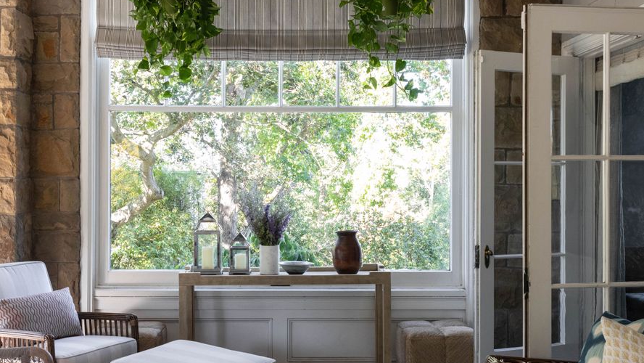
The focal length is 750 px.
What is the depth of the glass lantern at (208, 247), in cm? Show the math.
Opposite edges: (207, 212), (207, 274)
Real size ~ 37.3 cm
Apparent size = 274 - 212 = 62 px
Distance from the camera = focal length * real size / apparent size = 750 * 37.3 / 62 = 451.2 cm
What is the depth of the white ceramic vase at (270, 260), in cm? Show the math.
Opposite edges: (269, 245), (269, 275)
Real size ~ 17.6 cm
Apparent size = 275 - 245 = 30 px
Distance from the camera = focal length * real size / apparent size = 750 * 17.6 / 30 = 440.0 cm
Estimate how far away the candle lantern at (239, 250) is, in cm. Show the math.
Opposite edges: (239, 231), (239, 274)
Real size ~ 25.7 cm
Apparent size = 274 - 231 = 43 px
Distance from the camera = focal length * real size / apparent size = 750 * 25.7 / 43 = 448.3 cm
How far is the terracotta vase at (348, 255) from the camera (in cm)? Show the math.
Opposite edges: (347, 230), (347, 274)
Real size ~ 26.5 cm
Apparent size = 274 - 230 = 44 px
Distance from the camera = focal length * real size / apparent size = 750 * 26.5 / 44 = 451.7 cm
